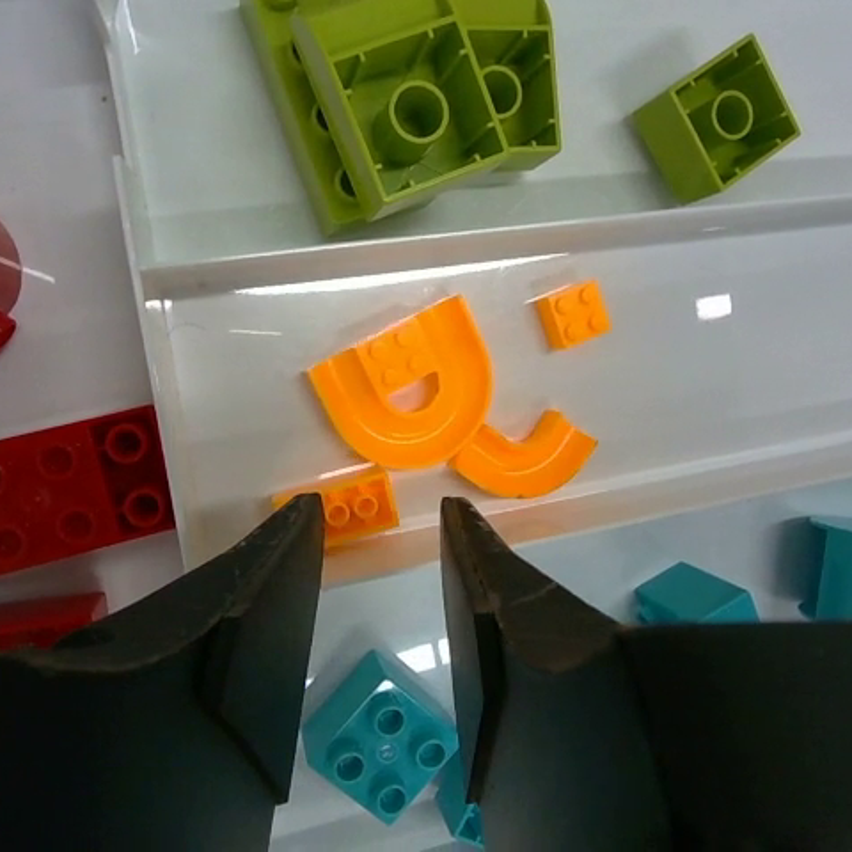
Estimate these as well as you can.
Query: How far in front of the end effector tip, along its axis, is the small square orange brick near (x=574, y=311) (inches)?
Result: 2.8 inches
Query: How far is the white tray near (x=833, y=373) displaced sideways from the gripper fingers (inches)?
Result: 5.8 inches right
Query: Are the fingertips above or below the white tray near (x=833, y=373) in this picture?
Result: below
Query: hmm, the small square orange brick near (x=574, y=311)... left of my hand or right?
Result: right
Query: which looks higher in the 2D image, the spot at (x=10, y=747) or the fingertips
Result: the fingertips
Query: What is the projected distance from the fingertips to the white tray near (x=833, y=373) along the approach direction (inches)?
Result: 3.2 inches
